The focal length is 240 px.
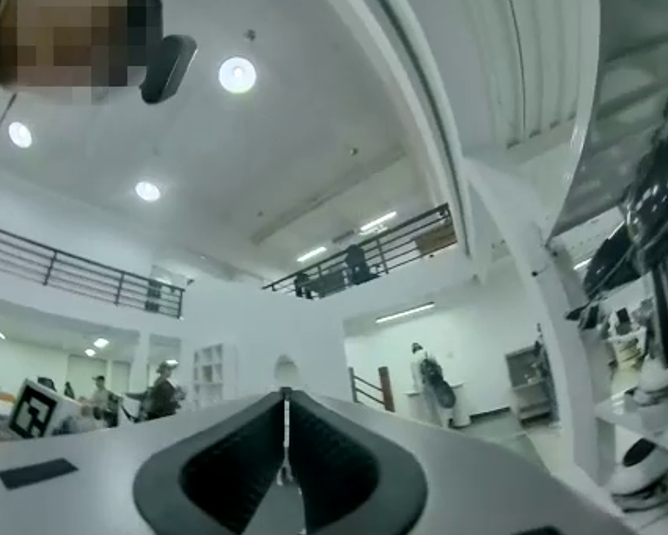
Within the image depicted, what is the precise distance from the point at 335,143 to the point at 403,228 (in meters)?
2.383

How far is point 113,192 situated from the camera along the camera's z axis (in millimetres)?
4232

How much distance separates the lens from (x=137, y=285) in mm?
4372

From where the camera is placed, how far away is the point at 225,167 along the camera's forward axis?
4.835 metres

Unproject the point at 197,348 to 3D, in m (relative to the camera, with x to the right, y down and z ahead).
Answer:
(-2.637, 1.587, 4.023)

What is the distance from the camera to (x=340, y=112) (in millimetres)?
4370

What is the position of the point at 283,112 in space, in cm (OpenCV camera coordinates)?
(-87.0, -300.0, 413.4)

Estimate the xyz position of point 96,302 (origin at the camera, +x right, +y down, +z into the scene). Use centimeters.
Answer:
(-480.9, 67.3, 342.6)

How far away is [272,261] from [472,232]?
722.4 centimetres

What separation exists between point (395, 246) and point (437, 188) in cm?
222.3

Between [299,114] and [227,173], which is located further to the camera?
[227,173]

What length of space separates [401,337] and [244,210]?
199.34 inches

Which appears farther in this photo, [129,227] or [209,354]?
[129,227]

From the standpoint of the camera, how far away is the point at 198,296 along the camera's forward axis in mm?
4686

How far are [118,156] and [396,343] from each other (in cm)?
724.0

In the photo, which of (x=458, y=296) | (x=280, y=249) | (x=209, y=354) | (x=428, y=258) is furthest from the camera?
(x=280, y=249)

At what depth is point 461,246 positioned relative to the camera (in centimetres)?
364.6

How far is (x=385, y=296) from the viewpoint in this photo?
4496mm

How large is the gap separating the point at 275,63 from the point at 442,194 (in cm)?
469.8

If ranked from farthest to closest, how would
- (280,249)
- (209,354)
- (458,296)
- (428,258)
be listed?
(280,249) → (458,296) → (428,258) → (209,354)

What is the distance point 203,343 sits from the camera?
398.2cm

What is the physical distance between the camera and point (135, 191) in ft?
14.609

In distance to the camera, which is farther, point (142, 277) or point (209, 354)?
point (142, 277)
